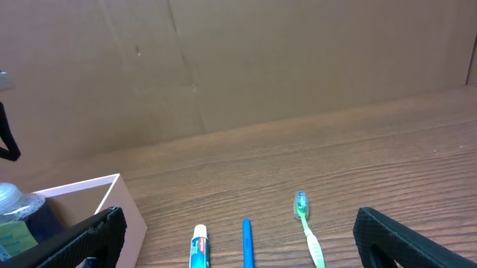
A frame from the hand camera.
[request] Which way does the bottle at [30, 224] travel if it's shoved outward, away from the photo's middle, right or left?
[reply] left
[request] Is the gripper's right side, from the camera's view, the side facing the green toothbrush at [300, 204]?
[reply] yes
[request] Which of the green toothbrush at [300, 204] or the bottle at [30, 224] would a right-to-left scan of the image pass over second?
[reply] the bottle
